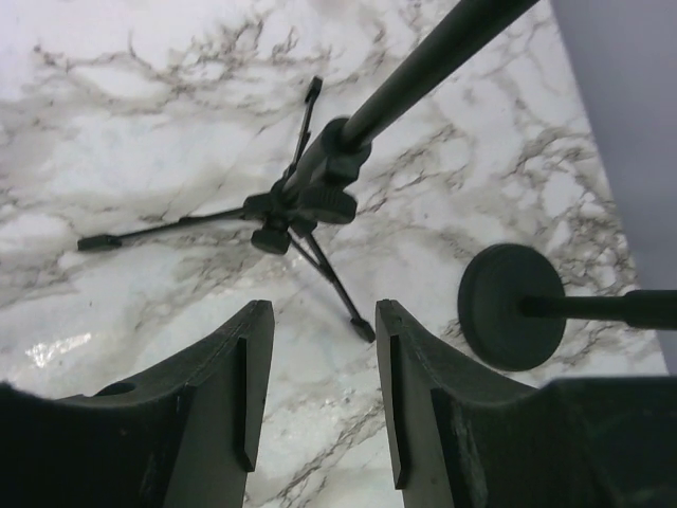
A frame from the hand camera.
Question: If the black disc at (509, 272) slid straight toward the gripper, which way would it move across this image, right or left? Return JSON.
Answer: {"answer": "left"}

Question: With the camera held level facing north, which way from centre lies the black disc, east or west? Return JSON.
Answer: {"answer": "east"}

